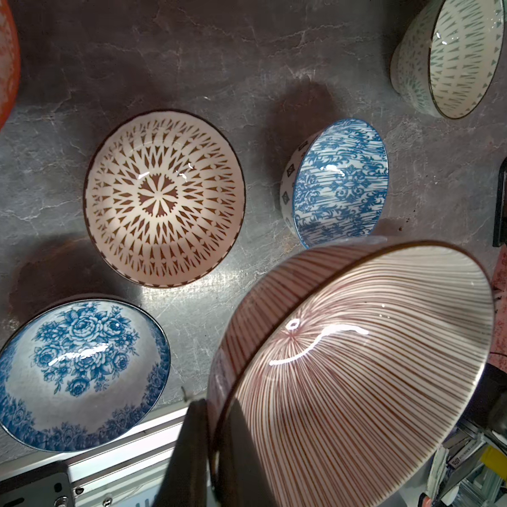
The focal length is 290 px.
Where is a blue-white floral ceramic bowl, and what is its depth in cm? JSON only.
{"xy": [80, 372], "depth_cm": 24.5}
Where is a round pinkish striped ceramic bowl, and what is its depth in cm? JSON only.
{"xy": [350, 358], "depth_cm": 14.2}
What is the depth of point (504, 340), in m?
0.604
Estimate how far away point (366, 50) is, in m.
0.300
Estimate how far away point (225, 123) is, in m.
0.255
